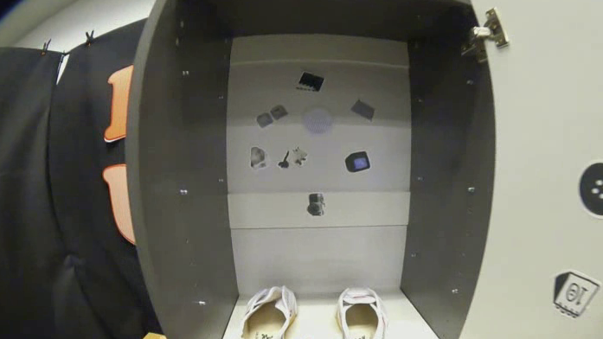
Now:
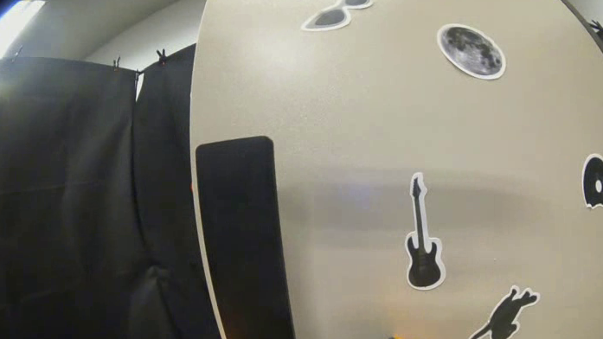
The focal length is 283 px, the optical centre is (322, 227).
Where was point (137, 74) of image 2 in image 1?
[62, 56]
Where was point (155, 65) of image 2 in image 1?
[81, 46]
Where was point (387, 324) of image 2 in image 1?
out of view
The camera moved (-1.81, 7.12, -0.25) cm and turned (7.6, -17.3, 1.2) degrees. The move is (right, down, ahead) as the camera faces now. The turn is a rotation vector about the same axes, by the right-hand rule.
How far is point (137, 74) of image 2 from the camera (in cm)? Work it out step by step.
Same point in image 1: (62, 56)
Lens distortion: too large to triangulate
Depth by eye: about 84.9 cm
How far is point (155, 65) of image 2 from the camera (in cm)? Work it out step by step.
Same point in image 1: (81, 46)
Lens distortion: too large to triangulate
Depth by eye: about 84.2 cm
